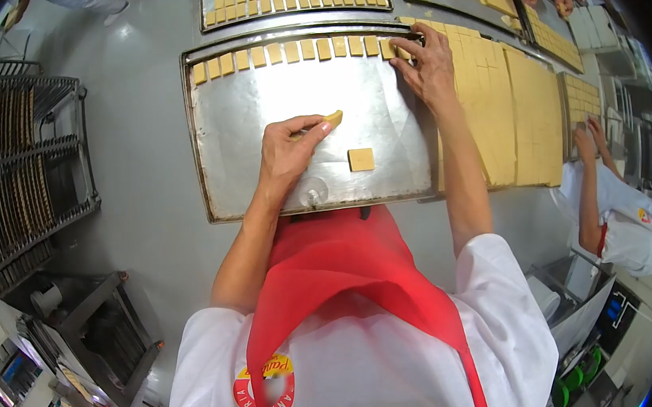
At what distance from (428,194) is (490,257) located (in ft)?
0.688

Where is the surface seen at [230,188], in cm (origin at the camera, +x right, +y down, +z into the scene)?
(-17.0, -2.9, 41.6)

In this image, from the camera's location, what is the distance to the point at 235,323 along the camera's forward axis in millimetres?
271

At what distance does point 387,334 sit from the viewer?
20.6 cm

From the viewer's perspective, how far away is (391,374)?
0.531ft

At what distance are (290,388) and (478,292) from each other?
0.247m

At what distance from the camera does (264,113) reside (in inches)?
15.13

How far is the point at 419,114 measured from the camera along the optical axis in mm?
428

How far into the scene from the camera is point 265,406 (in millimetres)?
149

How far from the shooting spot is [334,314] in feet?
0.787

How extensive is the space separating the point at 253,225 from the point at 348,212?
296mm

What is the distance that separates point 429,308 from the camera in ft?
0.748

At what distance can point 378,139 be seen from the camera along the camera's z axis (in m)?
0.423

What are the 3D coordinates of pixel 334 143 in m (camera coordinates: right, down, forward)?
(0.016, -0.104, 0.415)

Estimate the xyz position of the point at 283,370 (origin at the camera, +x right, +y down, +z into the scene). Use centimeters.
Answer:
(-3.6, 14.8, 18.0)
